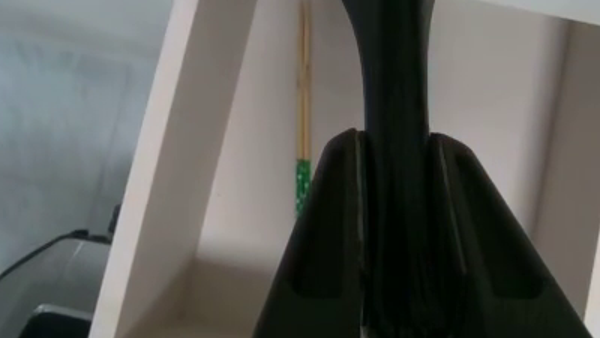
<question>Please report the distance between the lens and the spot at pixel (405, 47).</question>
<answer>12.5 cm</answer>
<question>What's the range from the camera to the spot at pixel (290, 149)?</question>
<answer>50.9 cm</answer>
<question>does the spot at pixel (257, 152) sit further than 110 cm away from the lens</question>
<answer>no</answer>
<question>Can you estimate how far the spot at pixel (290, 149) is from the spot at pixel (239, 284)?</question>
<answer>14.4 cm</answer>
